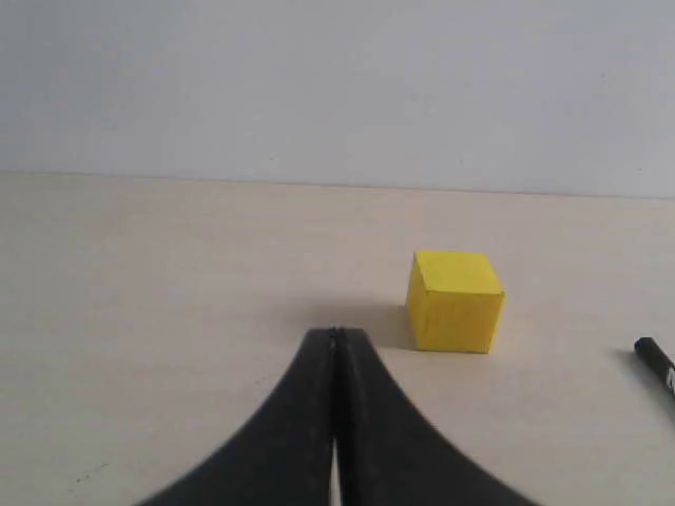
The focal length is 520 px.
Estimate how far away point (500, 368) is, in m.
0.40
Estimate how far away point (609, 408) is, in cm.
36.6
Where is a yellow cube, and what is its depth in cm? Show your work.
Location: (454, 300)
Edges: (452, 351), (458, 251)
Apparent span = sqrt((458 - 452)**2 + (351 - 251)**2) = 100 px
Real span ~ 8.1 cm
Depth = focal length * real span / apparent span = 520 * 8.1 / 100 = 42.1 cm
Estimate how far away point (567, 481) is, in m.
0.31
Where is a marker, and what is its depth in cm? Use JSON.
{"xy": [656, 362], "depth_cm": 40.5}
